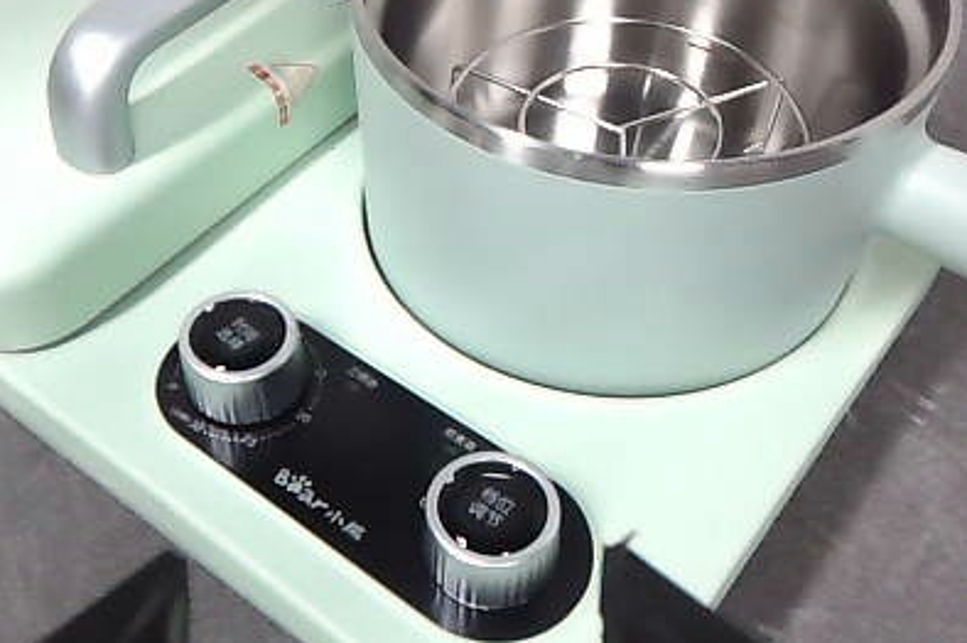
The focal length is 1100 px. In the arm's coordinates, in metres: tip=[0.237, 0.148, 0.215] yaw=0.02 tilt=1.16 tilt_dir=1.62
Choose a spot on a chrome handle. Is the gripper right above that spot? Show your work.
Chrome handle: pixel (163, 38)
Spot straight below the gripper: below the picture
Gap right in the picture: about -0.069 m
Gap up in the picture: about 0.209 m
Picture right, in the arm's axes = (cos(yaw), sin(yaw)) = (cos(0.02), sin(0.02)) = (1.000, 0.020)
Picture up, in the arm's axes = (-sin(yaw), cos(yaw)) = (-0.020, 1.000)
Move = gap right * picture right + gap up * picture up = -0.069 * (1.000, 0.020) + 0.209 * (-0.020, 1.000) = (-0.073, 0.208) m
Target = tip + move = (0.237, 0.148) + (-0.073, 0.208) = (0.164, 0.356) m
Distance to move = sqrt((-0.073)^2 + 0.208^2) = 0.220 m
Lined up (within 0.02 m)? 0.220 >= 0.02, so no
